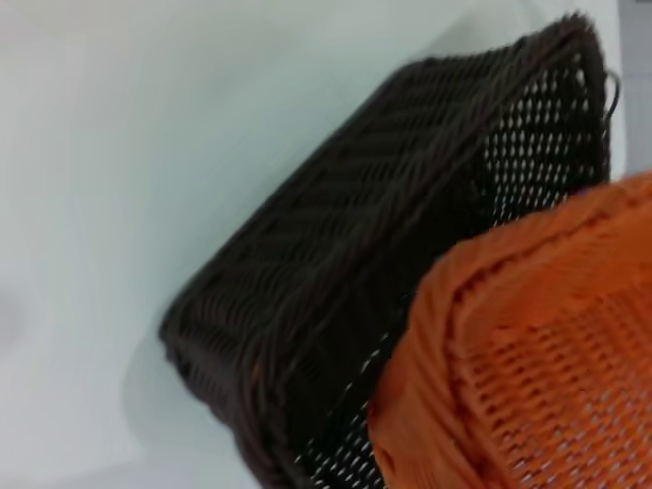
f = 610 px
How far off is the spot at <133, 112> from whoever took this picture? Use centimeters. About 28.3 centimeters.
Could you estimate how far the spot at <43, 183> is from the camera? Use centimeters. Roughly 26.2 centimeters.
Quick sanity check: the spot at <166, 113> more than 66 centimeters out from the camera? no
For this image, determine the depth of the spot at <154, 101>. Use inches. 11.4 inches or so.
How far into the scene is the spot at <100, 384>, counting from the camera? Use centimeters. 29.3 centimeters.
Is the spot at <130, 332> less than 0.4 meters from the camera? yes
